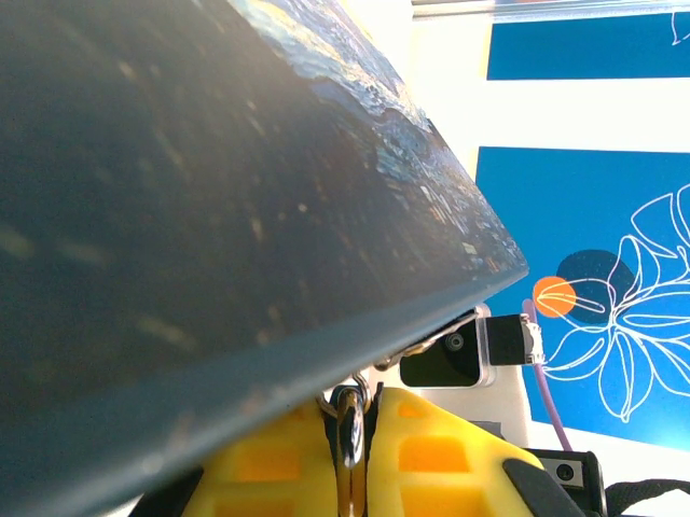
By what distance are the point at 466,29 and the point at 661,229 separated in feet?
1.444

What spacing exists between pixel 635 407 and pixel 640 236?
0.245 m

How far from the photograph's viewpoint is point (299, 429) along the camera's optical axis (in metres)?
0.074

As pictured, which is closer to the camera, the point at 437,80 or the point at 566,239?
the point at 566,239

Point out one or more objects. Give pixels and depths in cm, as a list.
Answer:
- padlock [348,421]: 7.4 cm

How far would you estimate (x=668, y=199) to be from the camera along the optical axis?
0.605 meters

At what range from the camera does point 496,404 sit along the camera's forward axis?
19.4cm

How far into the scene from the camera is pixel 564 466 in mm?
163

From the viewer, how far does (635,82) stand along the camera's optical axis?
63.1 centimetres

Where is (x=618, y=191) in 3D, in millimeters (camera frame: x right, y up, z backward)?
(406, 99, -625)

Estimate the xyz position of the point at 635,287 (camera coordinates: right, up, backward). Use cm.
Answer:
(41.9, -4.2, -60.6)

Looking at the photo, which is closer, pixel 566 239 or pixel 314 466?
pixel 314 466

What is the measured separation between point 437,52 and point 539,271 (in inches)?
15.97

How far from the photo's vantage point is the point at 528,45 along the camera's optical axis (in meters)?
0.680

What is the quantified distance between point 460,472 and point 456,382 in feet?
0.454

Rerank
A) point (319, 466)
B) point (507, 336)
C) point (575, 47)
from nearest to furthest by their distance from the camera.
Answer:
point (319, 466)
point (507, 336)
point (575, 47)

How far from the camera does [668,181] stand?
60.7 centimetres

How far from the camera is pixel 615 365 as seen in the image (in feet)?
1.985
